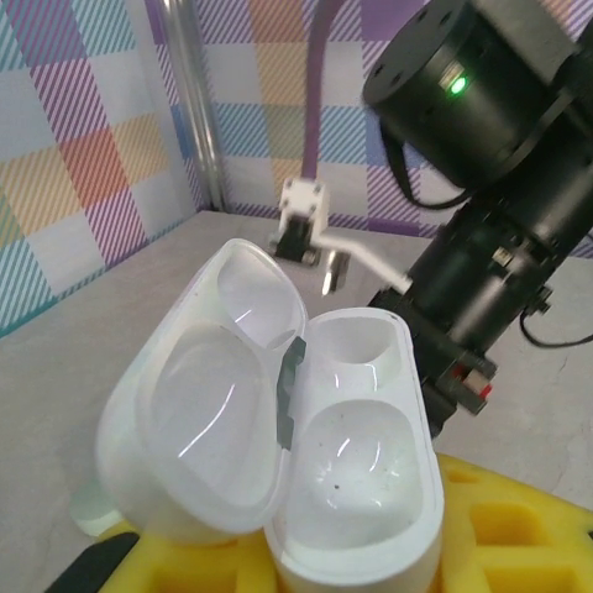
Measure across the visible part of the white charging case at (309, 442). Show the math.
True size ≈ 3.9 cm
Edge pixels: (137, 357), (442, 508)
Apparent size = √((442 − 137)² + (508 − 357)²) = 340 px
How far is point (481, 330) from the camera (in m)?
0.220
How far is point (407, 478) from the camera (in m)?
0.060
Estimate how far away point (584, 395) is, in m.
0.428
